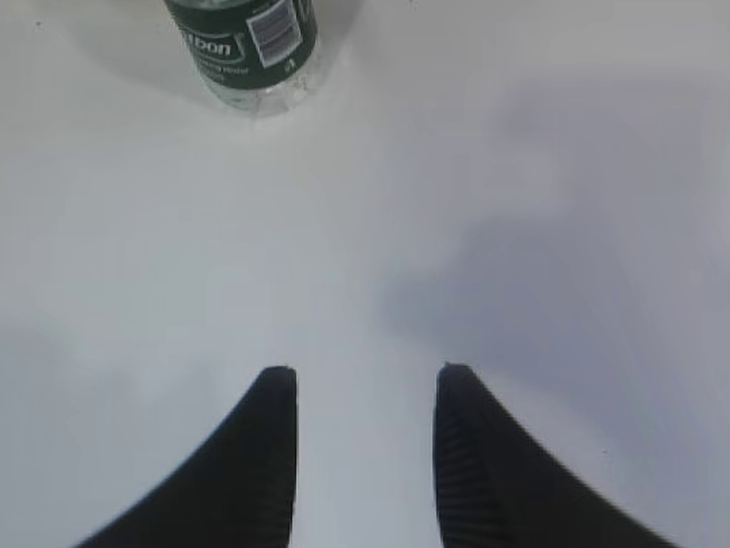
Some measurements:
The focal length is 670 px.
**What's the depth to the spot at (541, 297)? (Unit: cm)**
28.3 cm

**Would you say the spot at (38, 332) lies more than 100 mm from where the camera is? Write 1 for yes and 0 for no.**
1

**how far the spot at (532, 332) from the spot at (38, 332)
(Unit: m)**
0.214 m

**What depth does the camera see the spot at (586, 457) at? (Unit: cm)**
26.3 cm

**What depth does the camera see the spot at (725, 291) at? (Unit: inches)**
10.9 in

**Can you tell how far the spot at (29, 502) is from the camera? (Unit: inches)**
10.9 in

